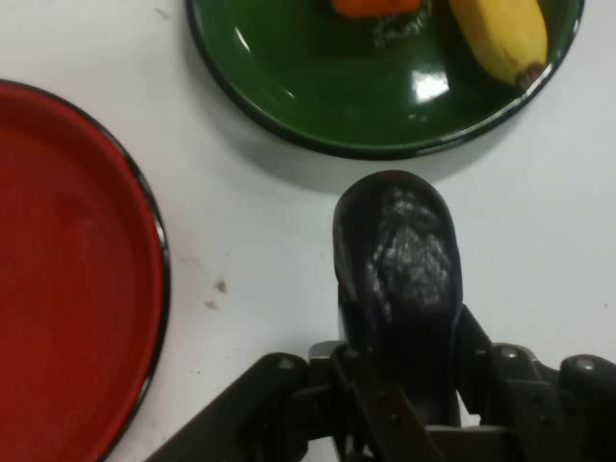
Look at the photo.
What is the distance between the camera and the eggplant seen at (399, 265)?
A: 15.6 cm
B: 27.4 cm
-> A
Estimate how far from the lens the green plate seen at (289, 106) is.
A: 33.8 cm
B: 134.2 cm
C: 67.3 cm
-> A
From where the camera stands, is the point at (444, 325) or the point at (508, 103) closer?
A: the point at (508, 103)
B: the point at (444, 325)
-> B
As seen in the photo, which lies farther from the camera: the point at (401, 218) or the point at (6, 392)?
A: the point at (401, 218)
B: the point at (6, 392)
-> B
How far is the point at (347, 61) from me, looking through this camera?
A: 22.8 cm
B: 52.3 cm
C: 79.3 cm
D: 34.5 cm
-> D
